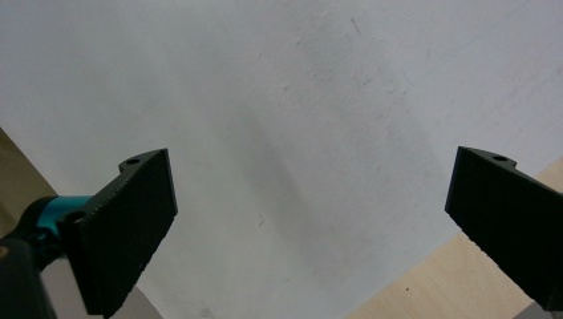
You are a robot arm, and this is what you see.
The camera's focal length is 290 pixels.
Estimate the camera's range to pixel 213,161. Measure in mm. 200 mm
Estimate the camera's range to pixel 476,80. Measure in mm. 215 mm
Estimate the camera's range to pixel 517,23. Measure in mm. 215 mm
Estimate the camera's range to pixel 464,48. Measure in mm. 212 mm
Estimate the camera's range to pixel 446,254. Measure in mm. 238 mm
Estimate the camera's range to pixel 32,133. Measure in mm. 187 mm
